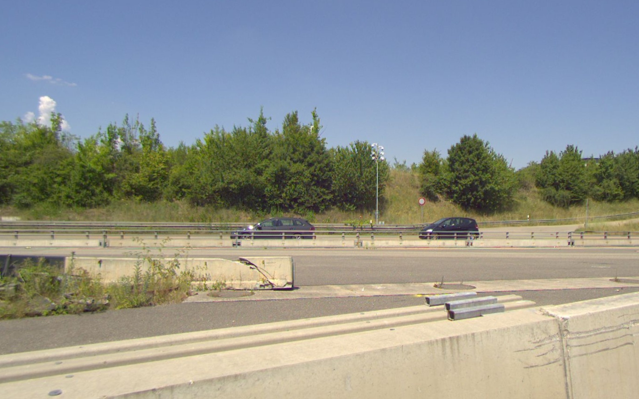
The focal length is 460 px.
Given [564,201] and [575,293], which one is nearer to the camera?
[575,293]

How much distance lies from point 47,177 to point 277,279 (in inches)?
1700

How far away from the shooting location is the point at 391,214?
46.9m

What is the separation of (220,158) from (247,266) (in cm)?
3724

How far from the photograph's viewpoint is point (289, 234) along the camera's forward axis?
80.8 ft

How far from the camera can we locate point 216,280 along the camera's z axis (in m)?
8.02

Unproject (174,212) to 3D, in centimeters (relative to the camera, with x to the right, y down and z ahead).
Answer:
(-1320, 111, 4280)

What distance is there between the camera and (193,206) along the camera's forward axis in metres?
43.9

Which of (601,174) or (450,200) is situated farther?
(601,174)

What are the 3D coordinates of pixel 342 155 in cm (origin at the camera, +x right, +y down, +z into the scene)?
(235, -427, 4622)

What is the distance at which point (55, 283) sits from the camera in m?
7.18

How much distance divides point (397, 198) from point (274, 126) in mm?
15686

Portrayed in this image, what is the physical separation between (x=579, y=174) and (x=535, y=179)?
5.96 m

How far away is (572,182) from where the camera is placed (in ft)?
203

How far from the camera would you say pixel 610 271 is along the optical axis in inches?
391

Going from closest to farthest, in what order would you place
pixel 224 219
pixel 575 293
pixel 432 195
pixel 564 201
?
pixel 575 293 → pixel 224 219 → pixel 432 195 → pixel 564 201

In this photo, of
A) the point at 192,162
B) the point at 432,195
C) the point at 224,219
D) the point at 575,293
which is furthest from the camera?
the point at 432,195

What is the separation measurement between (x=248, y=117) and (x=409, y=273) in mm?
50499

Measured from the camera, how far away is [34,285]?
6.93 meters

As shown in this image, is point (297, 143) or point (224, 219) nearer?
point (224, 219)

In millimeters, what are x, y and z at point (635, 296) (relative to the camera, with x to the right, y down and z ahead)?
(5196, 1525, 7280)

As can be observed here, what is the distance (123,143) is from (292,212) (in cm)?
1902

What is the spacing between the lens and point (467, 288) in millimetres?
7796
